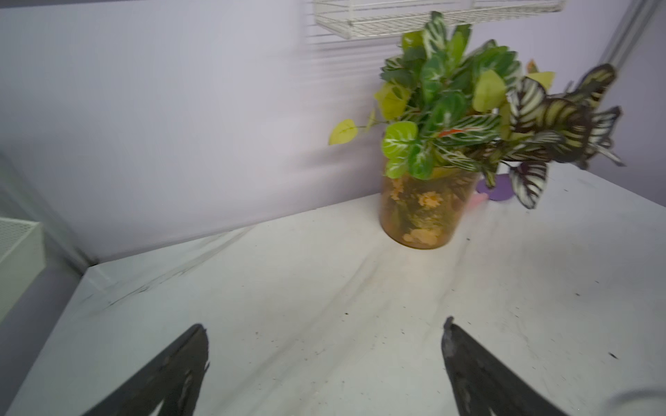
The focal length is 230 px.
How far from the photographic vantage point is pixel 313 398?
0.892 feet

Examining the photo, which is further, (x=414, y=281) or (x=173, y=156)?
(x=173, y=156)

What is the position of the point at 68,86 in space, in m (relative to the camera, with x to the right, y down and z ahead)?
(-0.353, -0.152, 0.318)

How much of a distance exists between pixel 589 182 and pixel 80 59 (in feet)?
3.153

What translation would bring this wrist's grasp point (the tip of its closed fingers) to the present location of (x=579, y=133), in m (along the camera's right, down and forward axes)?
(0.212, -0.107, 0.102)

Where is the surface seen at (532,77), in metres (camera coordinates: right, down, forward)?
(0.225, -0.131, 0.256)

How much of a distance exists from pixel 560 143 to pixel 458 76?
0.114 meters

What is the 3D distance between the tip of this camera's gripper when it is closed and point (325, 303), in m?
0.277

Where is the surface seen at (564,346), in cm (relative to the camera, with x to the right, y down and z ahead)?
(30.1, 16.8, 29.6)

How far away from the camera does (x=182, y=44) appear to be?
1.075 ft

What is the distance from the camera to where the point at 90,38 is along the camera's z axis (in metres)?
0.300

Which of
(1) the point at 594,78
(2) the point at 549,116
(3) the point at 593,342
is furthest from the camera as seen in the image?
(3) the point at 593,342

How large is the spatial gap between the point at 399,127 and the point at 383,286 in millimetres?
245

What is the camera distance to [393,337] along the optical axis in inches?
12.42

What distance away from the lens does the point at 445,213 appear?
1.241 ft

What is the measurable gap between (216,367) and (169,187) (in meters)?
0.299

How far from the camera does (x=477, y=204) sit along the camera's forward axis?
50.2 centimetres

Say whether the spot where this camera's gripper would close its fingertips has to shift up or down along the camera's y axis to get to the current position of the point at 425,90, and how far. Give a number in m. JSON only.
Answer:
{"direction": "up", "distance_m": 0.156}

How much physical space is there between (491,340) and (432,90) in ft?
0.995

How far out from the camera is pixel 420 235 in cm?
40.5

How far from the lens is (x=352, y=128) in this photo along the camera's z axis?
0.314 m

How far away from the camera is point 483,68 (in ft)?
0.863

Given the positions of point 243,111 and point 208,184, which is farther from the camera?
point 208,184

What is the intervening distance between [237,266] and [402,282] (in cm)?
28.8

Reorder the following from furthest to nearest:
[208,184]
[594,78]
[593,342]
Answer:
[208,184] > [593,342] > [594,78]

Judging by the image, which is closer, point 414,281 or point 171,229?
point 414,281

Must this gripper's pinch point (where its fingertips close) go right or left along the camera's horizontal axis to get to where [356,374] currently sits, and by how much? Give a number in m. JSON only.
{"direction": "right", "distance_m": 0.035}
